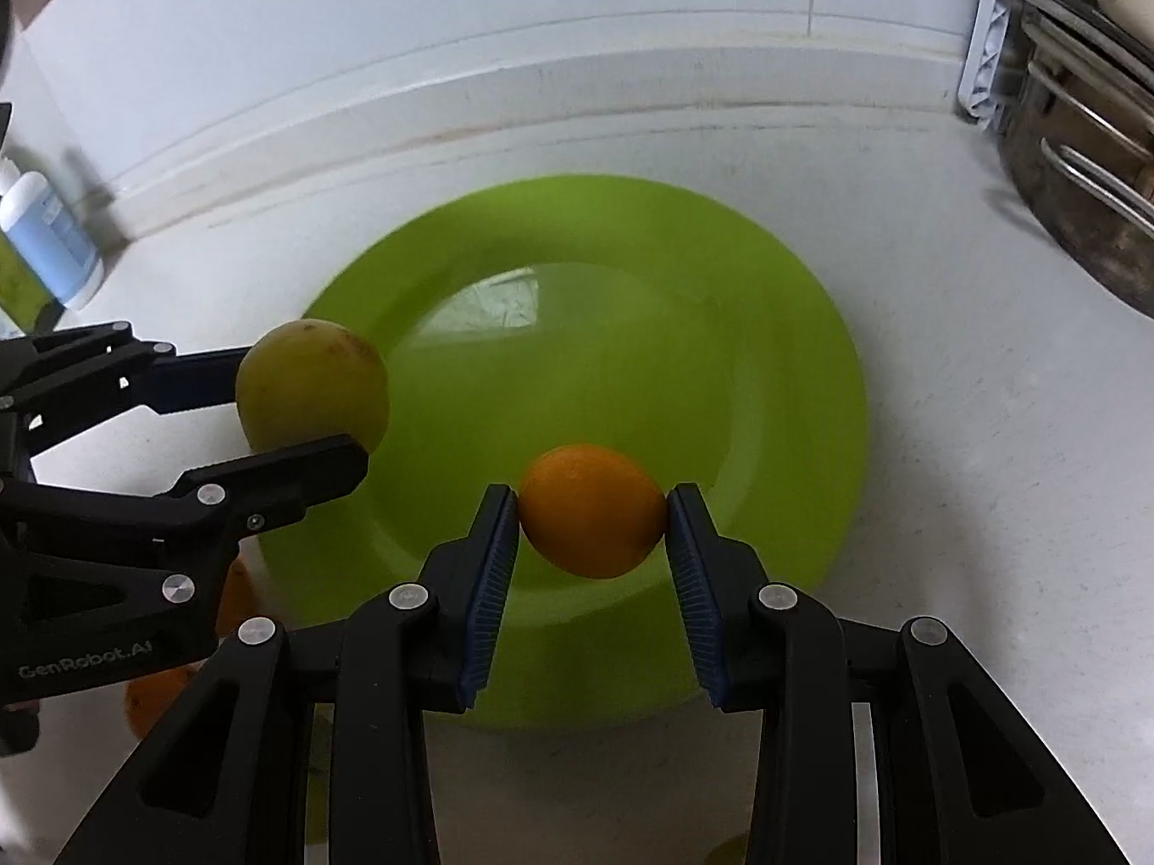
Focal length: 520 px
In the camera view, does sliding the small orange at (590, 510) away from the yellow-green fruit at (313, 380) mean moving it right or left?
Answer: Right.
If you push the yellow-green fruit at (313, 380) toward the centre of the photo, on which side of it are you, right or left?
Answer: Left.
